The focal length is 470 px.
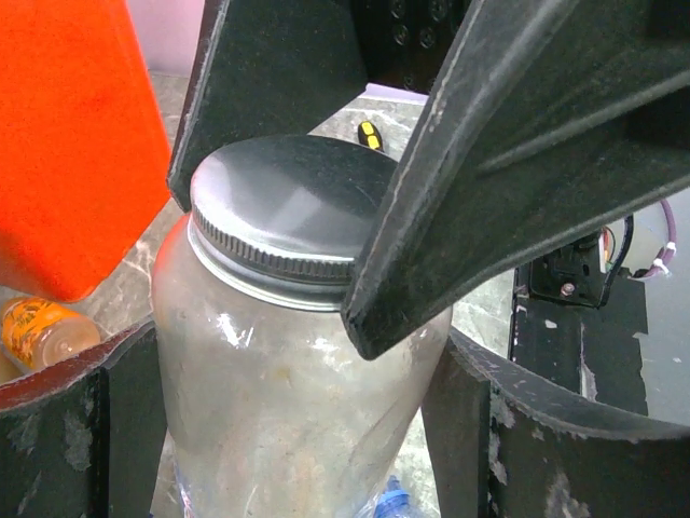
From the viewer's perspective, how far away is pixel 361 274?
76 millimetres

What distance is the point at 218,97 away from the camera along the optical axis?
122 mm

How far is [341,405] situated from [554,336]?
0.43 metres

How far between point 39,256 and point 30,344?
95mm

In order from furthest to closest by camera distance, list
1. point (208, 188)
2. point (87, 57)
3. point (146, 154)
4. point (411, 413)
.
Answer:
1. point (146, 154)
2. point (87, 57)
3. point (411, 413)
4. point (208, 188)

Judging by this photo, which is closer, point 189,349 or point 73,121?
point 189,349

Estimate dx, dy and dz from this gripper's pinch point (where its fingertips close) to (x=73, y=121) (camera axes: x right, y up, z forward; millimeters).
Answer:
(-242, 149, 275)

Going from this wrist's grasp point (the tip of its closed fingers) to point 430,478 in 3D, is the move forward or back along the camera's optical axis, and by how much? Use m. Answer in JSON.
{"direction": "forward", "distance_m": 0.238}

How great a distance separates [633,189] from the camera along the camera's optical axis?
91mm

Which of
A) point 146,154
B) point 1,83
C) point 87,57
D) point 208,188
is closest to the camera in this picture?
point 208,188

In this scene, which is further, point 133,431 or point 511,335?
point 511,335

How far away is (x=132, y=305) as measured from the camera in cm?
50.2

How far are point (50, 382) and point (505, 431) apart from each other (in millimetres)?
81

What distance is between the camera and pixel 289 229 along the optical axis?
0.08m

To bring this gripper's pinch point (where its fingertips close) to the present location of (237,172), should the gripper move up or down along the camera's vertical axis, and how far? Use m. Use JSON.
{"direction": "up", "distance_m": 0.036}

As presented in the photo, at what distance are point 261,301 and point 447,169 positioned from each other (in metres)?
0.04

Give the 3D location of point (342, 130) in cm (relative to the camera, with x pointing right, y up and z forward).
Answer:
(-0.5, 19.1, 69.2)

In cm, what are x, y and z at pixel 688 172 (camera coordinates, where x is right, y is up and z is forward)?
(6.5, 1.7, 9.2)

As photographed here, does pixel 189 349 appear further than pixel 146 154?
No

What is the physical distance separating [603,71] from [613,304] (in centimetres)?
47.1

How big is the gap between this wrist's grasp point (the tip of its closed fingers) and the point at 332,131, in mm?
583

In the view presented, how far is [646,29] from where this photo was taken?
0.09 m

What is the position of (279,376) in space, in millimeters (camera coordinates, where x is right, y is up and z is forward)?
(-13, -22, 88)

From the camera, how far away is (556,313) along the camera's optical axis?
0.48 meters

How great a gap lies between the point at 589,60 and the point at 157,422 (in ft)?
0.41

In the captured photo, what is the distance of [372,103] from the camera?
0.74 metres

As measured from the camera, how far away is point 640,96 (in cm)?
7.9
